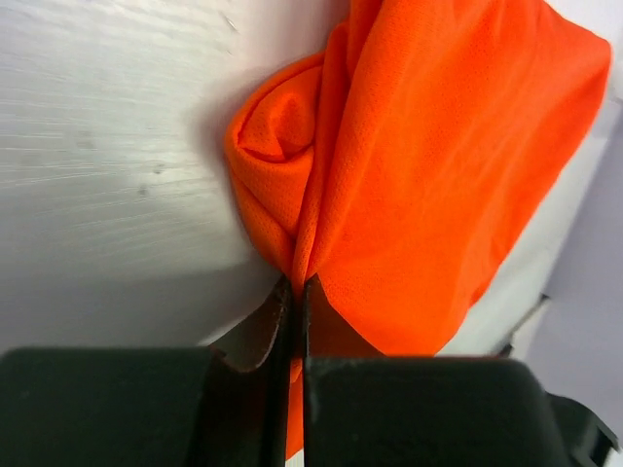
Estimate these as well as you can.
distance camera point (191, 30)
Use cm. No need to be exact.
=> around 9 centimeters
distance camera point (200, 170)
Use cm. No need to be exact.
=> around 11 centimeters
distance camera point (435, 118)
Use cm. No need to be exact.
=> around 16 centimeters
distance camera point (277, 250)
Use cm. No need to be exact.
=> around 13 centimeters
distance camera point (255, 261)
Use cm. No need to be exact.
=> around 14 centimeters
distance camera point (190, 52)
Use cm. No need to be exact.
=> around 9 centimeters
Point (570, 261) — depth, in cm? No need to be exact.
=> around 70 centimeters
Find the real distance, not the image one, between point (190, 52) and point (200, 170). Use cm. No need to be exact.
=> around 3 centimeters
